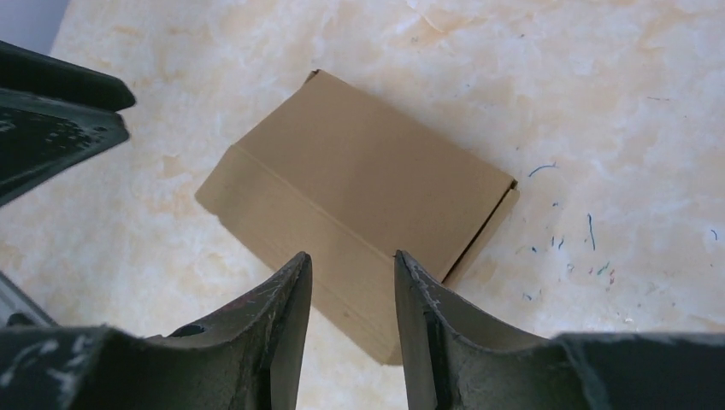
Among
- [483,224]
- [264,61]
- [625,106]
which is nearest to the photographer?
[483,224]

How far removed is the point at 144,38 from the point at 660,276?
22.77 inches

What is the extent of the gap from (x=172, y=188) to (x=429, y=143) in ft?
0.993

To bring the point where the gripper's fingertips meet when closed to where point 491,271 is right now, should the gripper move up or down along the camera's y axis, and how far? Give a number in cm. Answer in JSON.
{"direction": "down", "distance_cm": 2.7}

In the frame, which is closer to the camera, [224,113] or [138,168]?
[224,113]

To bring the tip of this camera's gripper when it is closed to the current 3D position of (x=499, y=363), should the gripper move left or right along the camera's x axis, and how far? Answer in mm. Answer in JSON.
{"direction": "right", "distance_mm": 20}

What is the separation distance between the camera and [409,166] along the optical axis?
0.248m

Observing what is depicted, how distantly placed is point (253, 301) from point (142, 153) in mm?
425

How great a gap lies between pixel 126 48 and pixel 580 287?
569 millimetres

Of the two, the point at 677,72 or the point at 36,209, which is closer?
the point at 677,72

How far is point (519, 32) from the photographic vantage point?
287 millimetres

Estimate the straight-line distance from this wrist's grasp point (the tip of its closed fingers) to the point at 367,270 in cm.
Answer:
7.9

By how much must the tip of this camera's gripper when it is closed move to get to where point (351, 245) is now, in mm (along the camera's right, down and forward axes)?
(-3, 3, 84)

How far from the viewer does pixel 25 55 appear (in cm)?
14.8

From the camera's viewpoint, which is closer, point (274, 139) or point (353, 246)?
point (353, 246)

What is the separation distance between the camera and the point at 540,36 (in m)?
0.281

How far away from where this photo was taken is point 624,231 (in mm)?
245

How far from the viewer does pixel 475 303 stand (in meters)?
0.275

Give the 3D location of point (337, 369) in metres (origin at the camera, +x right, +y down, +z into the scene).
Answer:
(-0.021, 0.136, 0.309)

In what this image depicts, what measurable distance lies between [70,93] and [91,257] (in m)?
0.371

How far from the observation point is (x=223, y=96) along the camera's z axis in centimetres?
39.7

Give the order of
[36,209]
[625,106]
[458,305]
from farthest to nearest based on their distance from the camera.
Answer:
[36,209], [625,106], [458,305]

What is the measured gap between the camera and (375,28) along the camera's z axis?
33.7 cm

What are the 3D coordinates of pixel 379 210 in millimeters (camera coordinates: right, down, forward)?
(10, 2, 239)

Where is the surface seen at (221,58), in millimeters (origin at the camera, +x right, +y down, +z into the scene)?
(-157, -165, 406)

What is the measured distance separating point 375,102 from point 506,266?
155 millimetres

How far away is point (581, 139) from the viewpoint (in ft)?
0.858
